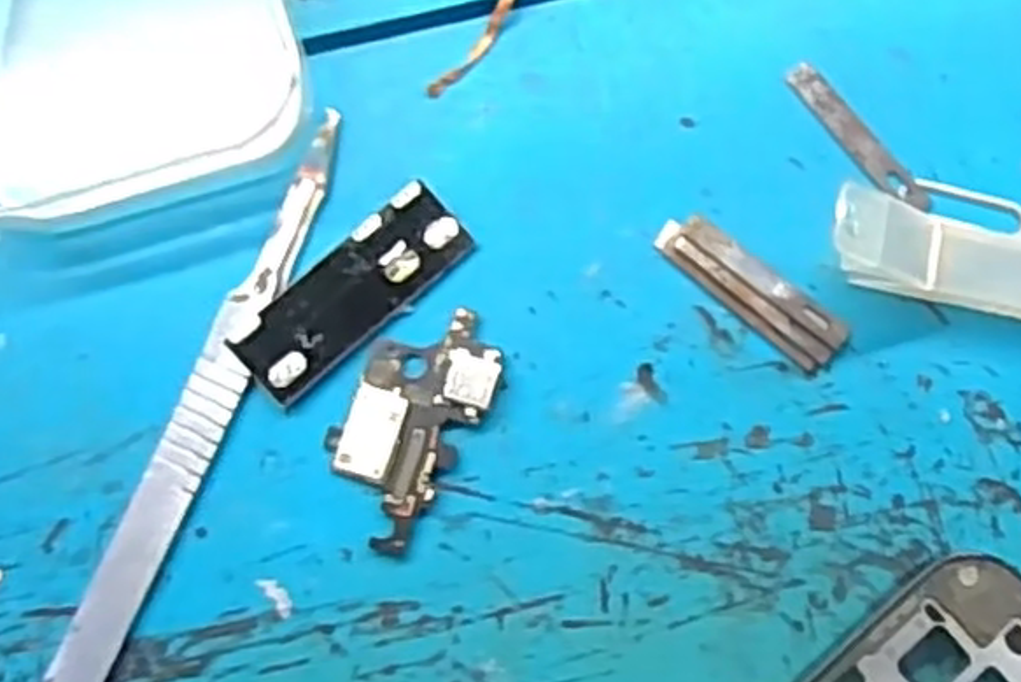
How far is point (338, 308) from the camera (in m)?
0.19
